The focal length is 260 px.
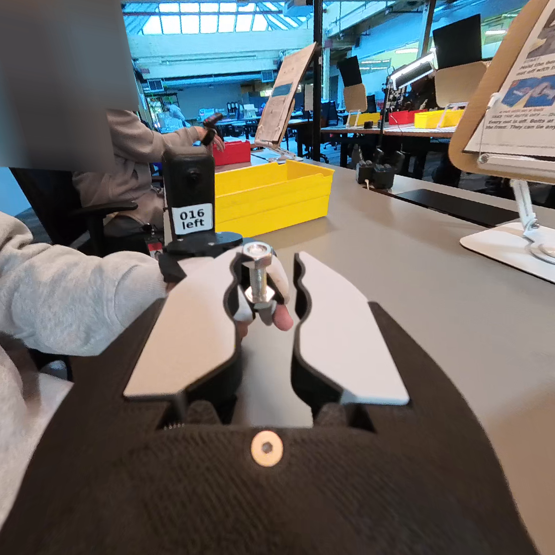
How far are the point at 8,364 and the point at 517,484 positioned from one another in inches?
17.86

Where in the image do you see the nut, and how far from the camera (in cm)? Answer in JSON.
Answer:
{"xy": [269, 294], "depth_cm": 16.2}

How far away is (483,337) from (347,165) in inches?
144.53

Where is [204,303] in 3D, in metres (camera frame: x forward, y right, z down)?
(0.092, -0.026, 0.009)

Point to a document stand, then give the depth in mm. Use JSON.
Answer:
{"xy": [529, 110], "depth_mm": 329}

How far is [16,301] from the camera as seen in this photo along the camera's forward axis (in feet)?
0.967

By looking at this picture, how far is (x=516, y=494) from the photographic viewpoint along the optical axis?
177 mm

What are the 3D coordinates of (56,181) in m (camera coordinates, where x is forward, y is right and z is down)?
(0.876, -0.775, -0.338)

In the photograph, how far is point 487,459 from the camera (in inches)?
2.21

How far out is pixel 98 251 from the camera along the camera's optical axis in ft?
3.352

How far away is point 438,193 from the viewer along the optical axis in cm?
67.7

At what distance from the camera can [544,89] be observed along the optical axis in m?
0.318

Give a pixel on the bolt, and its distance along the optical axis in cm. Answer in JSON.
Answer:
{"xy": [258, 277], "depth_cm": 14.9}

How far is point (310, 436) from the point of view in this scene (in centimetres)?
5.4

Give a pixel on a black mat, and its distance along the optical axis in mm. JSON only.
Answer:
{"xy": [455, 200], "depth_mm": 627}

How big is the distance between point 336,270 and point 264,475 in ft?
1.256

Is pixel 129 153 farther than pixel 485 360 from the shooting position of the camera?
Yes

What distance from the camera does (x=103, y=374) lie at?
67 millimetres

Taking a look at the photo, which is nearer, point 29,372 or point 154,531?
point 154,531

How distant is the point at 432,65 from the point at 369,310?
2.519 metres

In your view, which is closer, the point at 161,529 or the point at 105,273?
the point at 161,529
